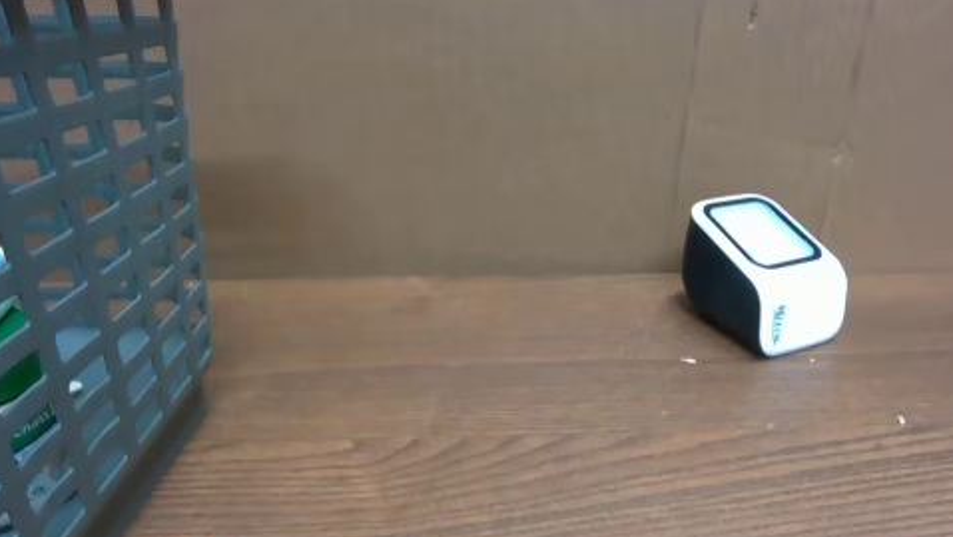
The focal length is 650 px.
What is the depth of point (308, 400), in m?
0.437
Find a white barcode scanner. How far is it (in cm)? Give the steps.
Position in the image: (766, 282)
Endpoints: (692, 217), (828, 338)
Size in pixels = sqrt((828 - 692)^2 + (338 - 217)^2) = 182 px
True size ≈ 14.1 cm
Depth = focal length * true size / size in pixels = 650 * 14.1 / 182 = 50.4 cm
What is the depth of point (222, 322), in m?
0.535
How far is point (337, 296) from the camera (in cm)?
58.0
